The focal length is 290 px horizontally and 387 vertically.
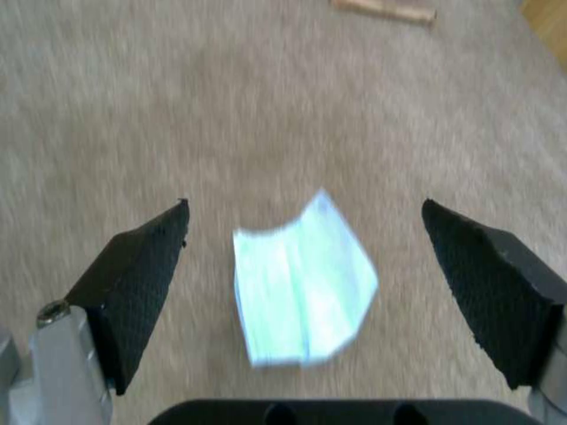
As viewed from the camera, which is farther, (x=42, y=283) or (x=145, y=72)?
(x=145, y=72)

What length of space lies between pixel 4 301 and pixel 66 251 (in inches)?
1.75

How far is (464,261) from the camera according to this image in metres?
0.098

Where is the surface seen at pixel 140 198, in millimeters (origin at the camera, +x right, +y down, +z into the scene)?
(-139, -9, 275)

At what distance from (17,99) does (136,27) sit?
0.451ft

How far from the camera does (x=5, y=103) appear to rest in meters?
0.254

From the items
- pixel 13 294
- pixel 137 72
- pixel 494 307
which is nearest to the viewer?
pixel 494 307

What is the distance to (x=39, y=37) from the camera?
28.7cm

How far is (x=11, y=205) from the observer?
230 mm

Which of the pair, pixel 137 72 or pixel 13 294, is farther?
pixel 137 72

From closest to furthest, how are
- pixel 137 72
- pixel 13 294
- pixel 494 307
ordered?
pixel 494 307, pixel 13 294, pixel 137 72

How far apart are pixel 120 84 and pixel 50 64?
6.1 centimetres

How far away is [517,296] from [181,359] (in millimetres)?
239

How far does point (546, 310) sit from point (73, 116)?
0.350m

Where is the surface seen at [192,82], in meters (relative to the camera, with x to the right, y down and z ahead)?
(-0.113, -0.118, 0.346)

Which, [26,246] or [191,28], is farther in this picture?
[191,28]

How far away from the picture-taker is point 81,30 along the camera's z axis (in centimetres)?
30.9

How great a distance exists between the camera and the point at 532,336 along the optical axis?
2.90 inches

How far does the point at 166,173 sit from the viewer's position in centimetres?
29.4

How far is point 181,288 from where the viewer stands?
0.262 metres

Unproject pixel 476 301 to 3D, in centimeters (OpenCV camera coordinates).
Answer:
(6.2, 2.2, 9.2)

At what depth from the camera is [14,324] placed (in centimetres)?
20.7

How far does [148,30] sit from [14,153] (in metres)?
0.176
